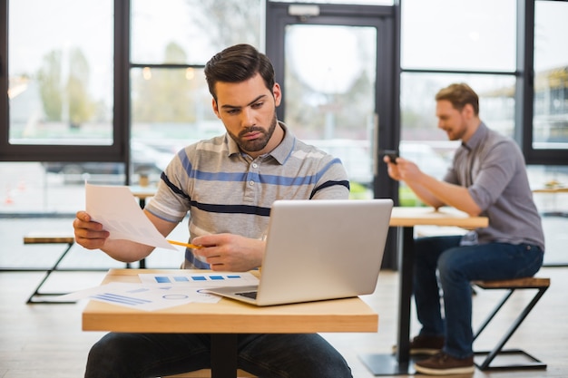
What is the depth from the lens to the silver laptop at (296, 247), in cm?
139.3
